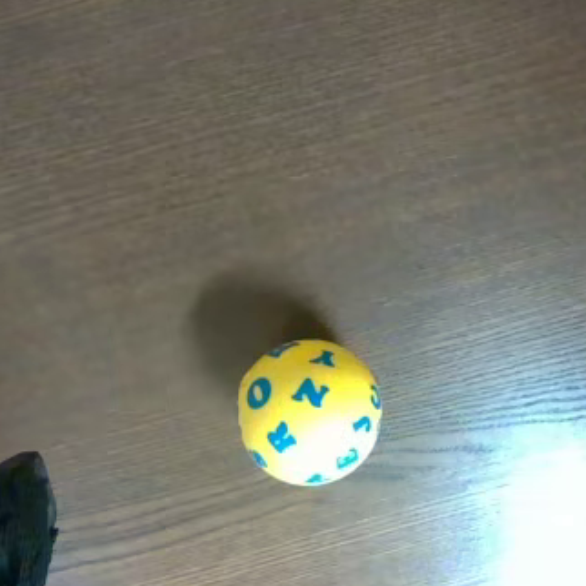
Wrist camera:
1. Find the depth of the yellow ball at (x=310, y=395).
Approximately 9.7 inches.
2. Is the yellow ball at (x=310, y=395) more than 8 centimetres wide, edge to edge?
No.
